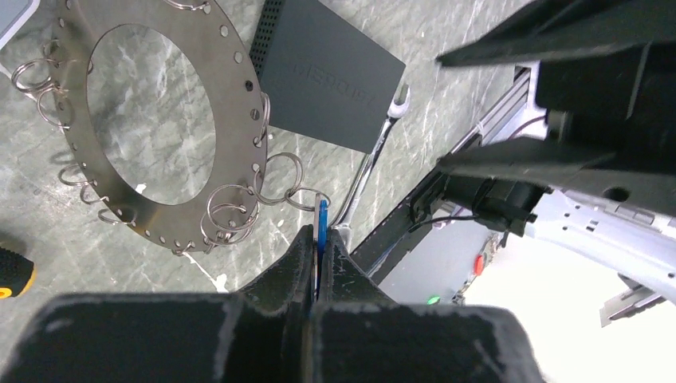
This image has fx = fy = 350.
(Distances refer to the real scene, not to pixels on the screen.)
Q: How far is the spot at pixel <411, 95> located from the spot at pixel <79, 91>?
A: 34.3 centimetres
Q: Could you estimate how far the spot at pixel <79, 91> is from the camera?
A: 18.3 centimetres
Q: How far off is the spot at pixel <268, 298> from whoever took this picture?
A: 7.5 centimetres
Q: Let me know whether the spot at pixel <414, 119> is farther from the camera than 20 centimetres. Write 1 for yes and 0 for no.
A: 1
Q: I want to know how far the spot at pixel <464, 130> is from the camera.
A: 56.8 centimetres
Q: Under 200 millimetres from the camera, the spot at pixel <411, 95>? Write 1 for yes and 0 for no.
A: 0
